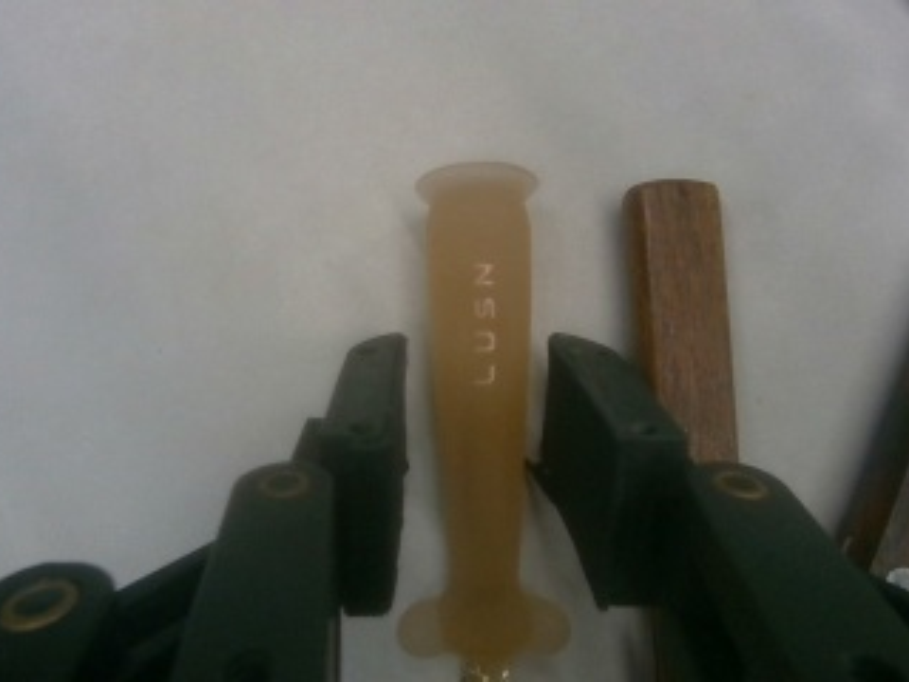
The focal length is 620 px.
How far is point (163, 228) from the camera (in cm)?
12.1
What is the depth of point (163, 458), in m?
0.114
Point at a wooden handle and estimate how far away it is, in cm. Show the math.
Location: (671, 206)
Edge pixels: (636, 324), (727, 317)
Apparent size = √((727 - 636)² + (324 - 317)²) = 91 px
True size ≈ 1.5 cm
Distance = focal length × true size / apparent size = 620 × 1.5 / 91 = 10.2 cm
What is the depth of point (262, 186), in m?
0.121
